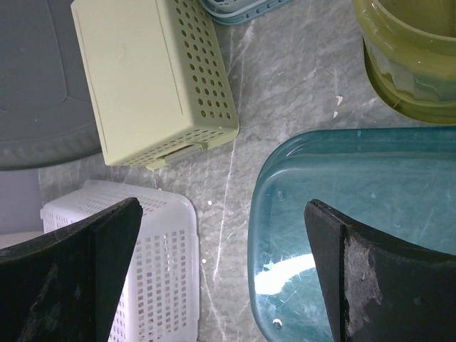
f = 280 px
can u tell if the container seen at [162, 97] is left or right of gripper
left
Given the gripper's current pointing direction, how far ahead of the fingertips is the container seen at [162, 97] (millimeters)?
198 millimeters
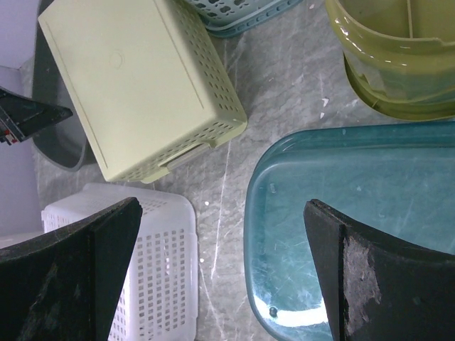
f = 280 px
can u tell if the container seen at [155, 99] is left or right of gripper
left
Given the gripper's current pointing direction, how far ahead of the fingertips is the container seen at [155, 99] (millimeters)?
203 millimeters
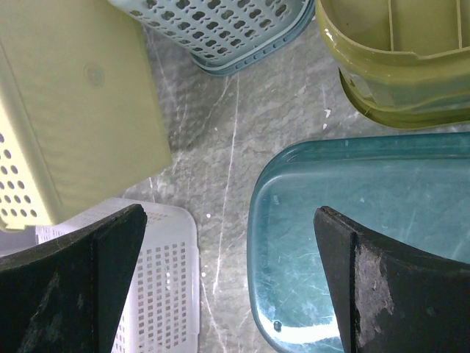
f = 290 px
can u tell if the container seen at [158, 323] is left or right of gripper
left
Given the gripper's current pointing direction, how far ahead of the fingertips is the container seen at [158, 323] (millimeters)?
16 millimeters
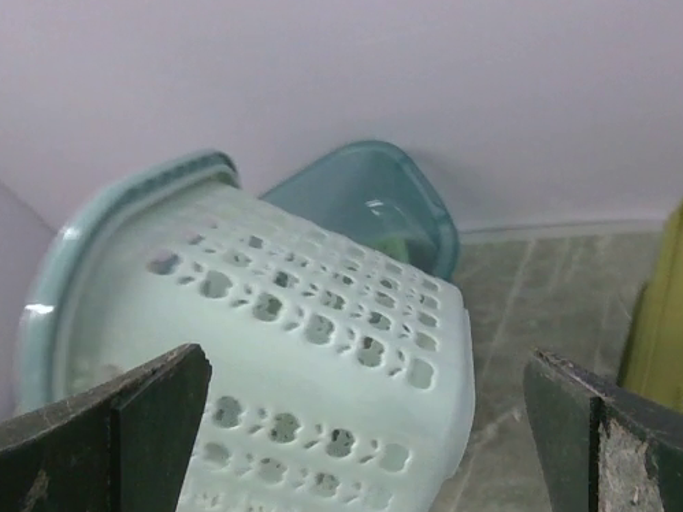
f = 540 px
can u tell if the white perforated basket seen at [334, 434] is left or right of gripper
left
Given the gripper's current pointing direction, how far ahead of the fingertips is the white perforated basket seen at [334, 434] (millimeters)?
11 millimeters
